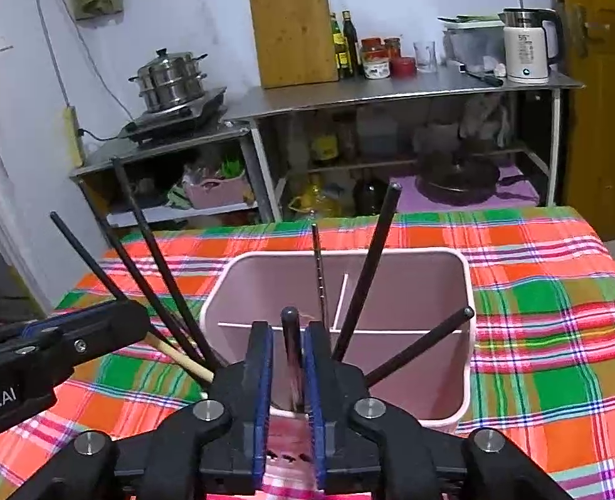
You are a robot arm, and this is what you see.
[INFO] farther item, the cutting board @ (294, 30) vs point (271, 249): cutting board @ (294, 30)
[INFO] the kettle @ (529, 46) compared to the steamer pot @ (168, 80), nearer: kettle
[INFO] point (410, 458) / the kettle @ (529, 46) distance (metres): 1.236
[INFO] the pink divided utensil holder @ (413, 293) z-depth (metres): 0.234
[INFO] direct distance the cutting board @ (294, 30)–the table stand steel shelves @ (400, 93) (metres): 0.559
[INFO] the table stand steel shelves @ (400, 93) vs point (46, 378) nearer camera: point (46, 378)
[INFO] farther from camera (point (573, 126) vs point (575, 372)): point (573, 126)
